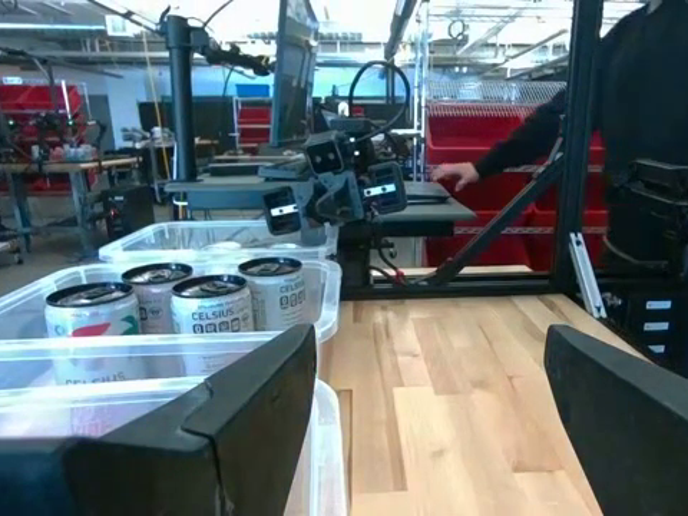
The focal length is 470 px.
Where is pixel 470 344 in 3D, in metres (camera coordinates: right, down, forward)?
(0.170, 0.116, 0.606)

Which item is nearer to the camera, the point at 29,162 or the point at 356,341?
the point at 356,341

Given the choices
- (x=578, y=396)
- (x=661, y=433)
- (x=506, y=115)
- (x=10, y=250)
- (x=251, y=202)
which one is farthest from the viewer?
(x=10, y=250)

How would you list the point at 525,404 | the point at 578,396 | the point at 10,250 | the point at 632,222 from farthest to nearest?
the point at 10,250
the point at 632,222
the point at 525,404
the point at 578,396

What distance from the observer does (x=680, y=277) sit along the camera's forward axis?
764mm

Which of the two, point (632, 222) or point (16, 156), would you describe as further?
point (16, 156)

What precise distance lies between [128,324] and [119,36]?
5.65 m

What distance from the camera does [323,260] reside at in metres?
0.46

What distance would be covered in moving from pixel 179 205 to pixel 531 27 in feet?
13.48

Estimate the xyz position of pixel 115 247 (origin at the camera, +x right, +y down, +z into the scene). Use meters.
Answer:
(-0.259, -0.012, 0.557)

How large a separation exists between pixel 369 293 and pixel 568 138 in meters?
0.41

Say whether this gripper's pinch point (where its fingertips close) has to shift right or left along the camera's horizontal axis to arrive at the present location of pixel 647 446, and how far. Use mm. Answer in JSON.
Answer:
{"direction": "right", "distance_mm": 25}

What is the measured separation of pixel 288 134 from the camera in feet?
4.37

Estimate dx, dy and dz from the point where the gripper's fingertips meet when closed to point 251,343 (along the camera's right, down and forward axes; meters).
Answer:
(-0.076, 0.031, 0.179)

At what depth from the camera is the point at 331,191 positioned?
569 mm

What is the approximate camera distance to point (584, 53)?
0.66m

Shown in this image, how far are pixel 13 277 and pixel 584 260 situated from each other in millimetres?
4224

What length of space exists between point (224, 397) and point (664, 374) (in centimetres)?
7.1

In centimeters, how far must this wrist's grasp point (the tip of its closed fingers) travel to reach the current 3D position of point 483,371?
46.5

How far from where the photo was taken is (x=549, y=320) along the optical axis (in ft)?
2.24

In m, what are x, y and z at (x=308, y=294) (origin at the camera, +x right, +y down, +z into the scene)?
(-0.031, 0.033, 0.430)

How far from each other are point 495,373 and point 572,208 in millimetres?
358

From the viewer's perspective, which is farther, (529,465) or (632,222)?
(632,222)

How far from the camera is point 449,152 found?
2.52m

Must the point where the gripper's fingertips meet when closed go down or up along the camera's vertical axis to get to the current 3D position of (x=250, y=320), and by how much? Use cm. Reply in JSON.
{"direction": "down", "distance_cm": 2.8}

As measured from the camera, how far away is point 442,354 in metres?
0.58

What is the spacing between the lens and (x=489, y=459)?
380 mm
